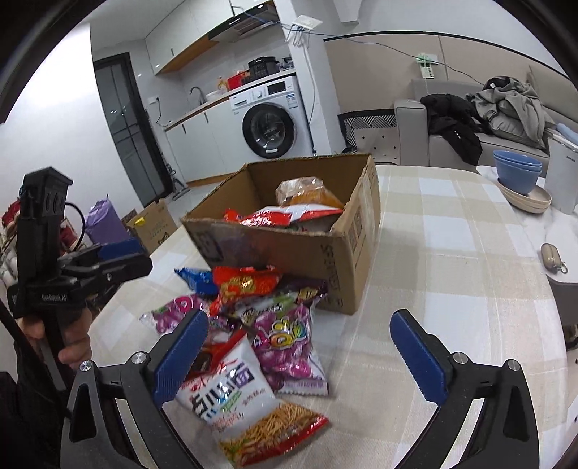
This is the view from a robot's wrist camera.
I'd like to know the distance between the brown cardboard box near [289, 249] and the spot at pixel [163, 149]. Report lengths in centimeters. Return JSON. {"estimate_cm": 323.6}
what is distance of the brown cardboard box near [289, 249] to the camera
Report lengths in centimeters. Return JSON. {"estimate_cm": 19.5}
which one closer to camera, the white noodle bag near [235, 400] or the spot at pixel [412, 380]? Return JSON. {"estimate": "white noodle bag near [235, 400]"}
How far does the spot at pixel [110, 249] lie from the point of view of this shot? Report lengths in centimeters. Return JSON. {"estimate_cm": 15.9}
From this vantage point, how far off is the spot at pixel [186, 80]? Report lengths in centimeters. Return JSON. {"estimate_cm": 233.5}
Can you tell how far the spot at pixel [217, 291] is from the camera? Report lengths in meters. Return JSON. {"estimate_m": 0.254}
